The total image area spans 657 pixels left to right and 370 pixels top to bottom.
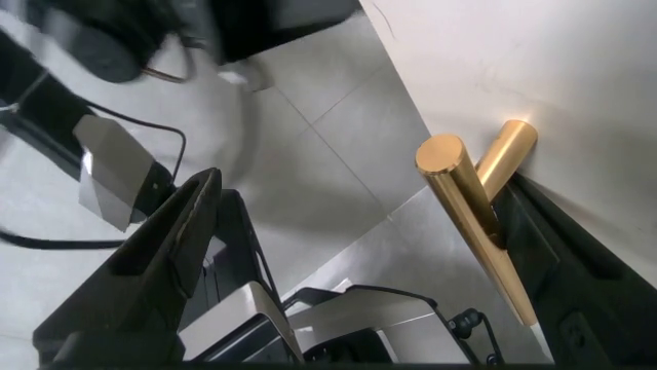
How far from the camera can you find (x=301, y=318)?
2.470 feet

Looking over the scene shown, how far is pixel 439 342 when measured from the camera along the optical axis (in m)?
0.617

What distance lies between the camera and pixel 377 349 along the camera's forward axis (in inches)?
25.48

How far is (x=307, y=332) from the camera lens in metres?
0.717

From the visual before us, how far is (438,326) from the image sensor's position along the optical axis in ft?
2.105

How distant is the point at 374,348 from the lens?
0.651 metres
